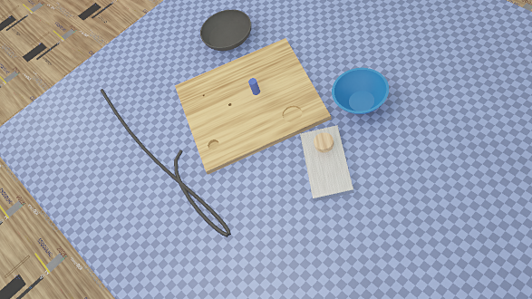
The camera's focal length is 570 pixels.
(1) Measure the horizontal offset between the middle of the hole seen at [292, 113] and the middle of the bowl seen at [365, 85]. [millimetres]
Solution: 108
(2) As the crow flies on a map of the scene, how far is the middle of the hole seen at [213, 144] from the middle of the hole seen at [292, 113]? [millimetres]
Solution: 129
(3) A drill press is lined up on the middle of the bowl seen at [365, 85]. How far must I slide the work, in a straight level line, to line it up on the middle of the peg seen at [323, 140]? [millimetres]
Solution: 95
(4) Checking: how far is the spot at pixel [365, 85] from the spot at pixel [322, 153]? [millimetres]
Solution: 134
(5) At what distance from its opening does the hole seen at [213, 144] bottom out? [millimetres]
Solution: 7
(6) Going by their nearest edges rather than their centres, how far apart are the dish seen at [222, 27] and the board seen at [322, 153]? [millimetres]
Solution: 214
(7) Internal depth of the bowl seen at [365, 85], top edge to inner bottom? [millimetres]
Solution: 29
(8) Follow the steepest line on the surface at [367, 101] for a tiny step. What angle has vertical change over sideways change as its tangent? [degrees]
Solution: 0
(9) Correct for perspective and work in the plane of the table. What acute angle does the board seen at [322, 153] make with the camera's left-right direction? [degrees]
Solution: 83
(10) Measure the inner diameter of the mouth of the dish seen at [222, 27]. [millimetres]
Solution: 88
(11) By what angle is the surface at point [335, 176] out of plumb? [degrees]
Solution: 90
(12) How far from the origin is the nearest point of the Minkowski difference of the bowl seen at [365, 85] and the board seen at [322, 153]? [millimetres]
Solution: 25
